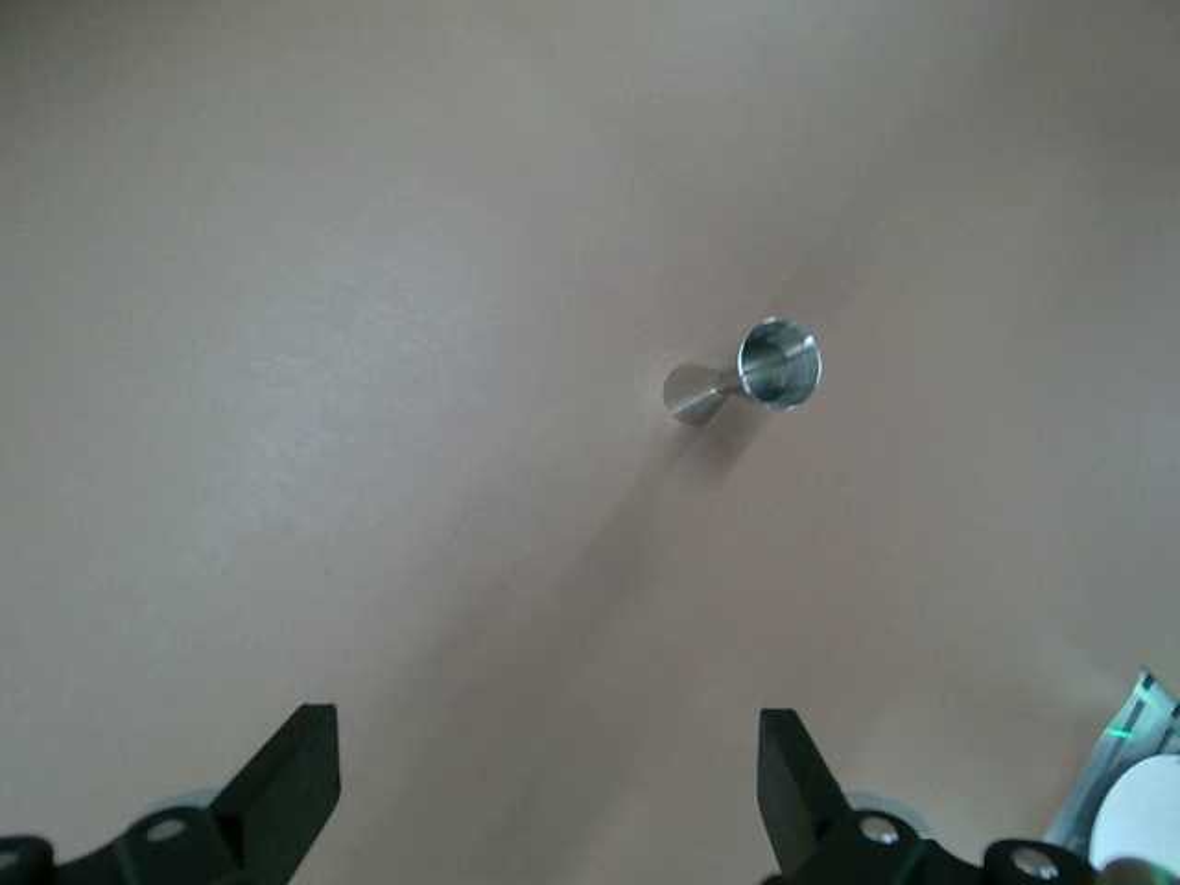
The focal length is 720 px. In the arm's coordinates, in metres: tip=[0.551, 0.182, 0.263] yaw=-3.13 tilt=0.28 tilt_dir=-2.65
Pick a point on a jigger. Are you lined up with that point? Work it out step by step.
Jigger: pixel (777, 369)
Going straight down, the gripper lands at: (466, 574)
Offset right in the picture ~ 0.170 m
Offset up in the picture ~ 0.115 m
Picture right, in the arm's axes = (cos(yaw), sin(yaw)) = (cos(-3.13), sin(-3.13)) = (-1.000, -0.012)
Picture up, in the arm's axes = (-sin(yaw), cos(yaw)) = (0.012, -1.000)
Move = offset right * picture right + offset up * picture up = 0.170 * (-1.000, -0.012) + 0.115 * (0.012, -1.000) = (-0.169, -0.117) m
New position = tip + move = (0.551, 0.182) + (-0.169, -0.117) = (0.382, 0.065) m
Distance to move = sqrt((-0.169)**2 + (-0.117)**2) = 0.206 m
Lined up (within 0.02 m)? 0.206 >= 0.02, so no
